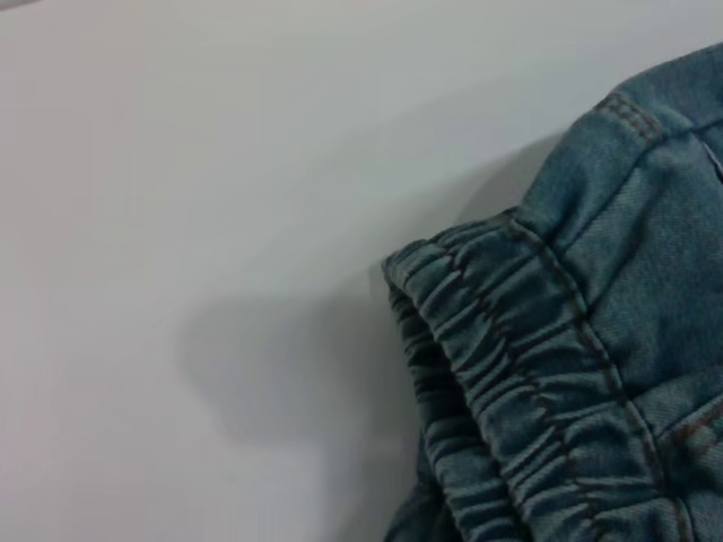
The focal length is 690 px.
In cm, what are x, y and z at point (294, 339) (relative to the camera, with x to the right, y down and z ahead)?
(-2.2, 2.5, 25.6)

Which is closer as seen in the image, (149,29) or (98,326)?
(98,326)

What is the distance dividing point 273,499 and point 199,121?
16.5cm

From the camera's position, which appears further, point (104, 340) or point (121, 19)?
point (121, 19)

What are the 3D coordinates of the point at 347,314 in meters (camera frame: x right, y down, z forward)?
(-0.002, 0.016, 0.261)

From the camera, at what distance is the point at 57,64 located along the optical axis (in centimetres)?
31.5

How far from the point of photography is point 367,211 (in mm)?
282

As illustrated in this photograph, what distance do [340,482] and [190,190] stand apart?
0.134m

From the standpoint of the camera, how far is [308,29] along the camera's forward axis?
12.94 inches

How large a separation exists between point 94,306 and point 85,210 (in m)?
0.044

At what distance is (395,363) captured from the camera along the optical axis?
252 millimetres

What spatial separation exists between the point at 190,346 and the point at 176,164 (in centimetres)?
8.3

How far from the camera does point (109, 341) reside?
25.4 cm

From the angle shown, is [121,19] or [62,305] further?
[121,19]

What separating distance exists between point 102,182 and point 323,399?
13.1cm

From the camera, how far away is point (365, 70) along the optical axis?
31.8 cm

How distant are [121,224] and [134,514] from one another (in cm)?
11.3

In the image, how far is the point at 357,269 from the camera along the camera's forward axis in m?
0.270

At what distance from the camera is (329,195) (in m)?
0.286

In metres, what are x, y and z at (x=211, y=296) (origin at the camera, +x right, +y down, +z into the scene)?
(-0.054, 0.009, 0.264)

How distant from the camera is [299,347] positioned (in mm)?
254
